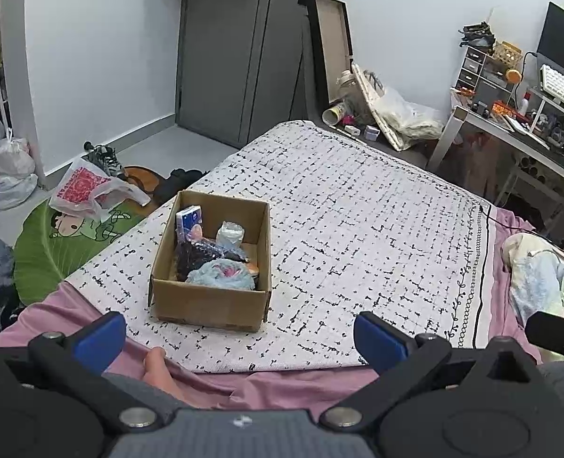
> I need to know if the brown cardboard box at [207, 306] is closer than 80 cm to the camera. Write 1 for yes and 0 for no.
1
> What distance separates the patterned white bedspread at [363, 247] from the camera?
66.0 cm.
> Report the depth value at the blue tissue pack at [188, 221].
53.0 cm.
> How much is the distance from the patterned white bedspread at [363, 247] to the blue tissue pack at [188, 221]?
33.0 cm.
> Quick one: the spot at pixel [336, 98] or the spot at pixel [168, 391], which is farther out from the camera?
The spot at pixel [336, 98].
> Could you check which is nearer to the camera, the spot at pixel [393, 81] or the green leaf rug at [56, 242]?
The green leaf rug at [56, 242].
